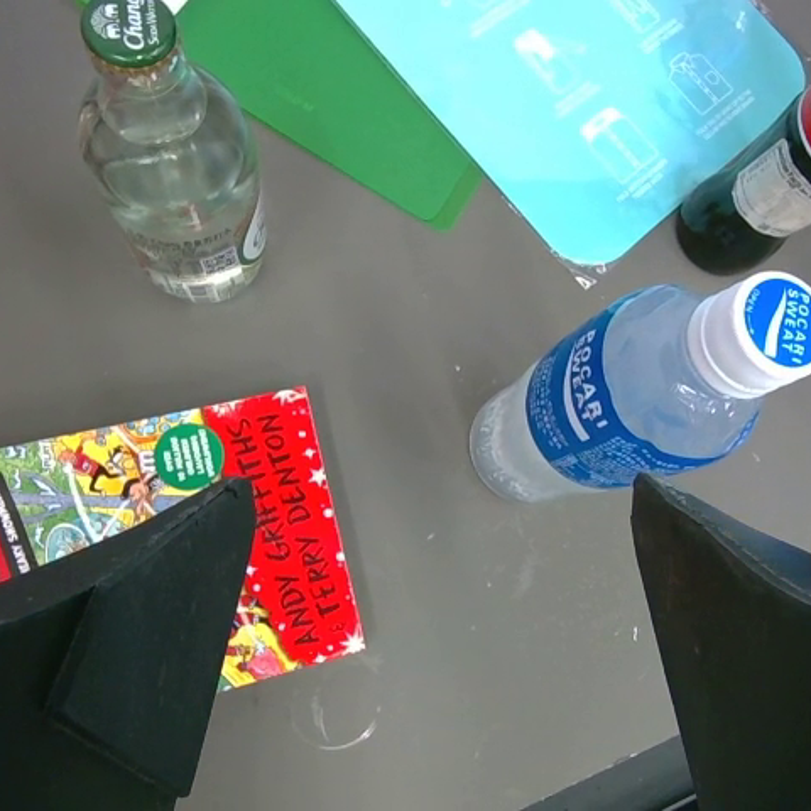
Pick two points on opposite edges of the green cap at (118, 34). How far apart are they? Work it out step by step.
Actual size ≈ 2.6 cm
Opposite edges: (83, 34), (176, 34)
Size in pixels = 176 − 83 = 93 px
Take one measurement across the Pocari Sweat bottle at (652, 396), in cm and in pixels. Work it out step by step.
Actual size ≈ 6.0 cm
Opposite edges: (625, 296), (673, 474)
Size in pixels = √((673 − 625)² + (474 − 296)²) = 184 px
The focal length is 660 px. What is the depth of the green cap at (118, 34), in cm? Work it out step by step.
Depth = focal length × actual size / size in pixels = 660 × 2.6 / 93 = 18.5 cm
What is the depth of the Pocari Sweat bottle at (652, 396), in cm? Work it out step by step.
Depth = focal length × actual size / size in pixels = 660 × 6.0 / 184 = 21.5 cm
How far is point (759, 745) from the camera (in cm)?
8.7
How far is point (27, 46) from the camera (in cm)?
35.6
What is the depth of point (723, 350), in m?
0.173
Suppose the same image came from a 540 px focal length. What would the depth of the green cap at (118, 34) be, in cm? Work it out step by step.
Depth = focal length × actual size / size in pixels = 540 × 2.6 / 93 = 15.1 cm
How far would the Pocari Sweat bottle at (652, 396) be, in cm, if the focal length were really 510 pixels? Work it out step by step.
Depth = focal length × actual size / size in pixels = 510 × 6.0 / 184 = 16.6 cm
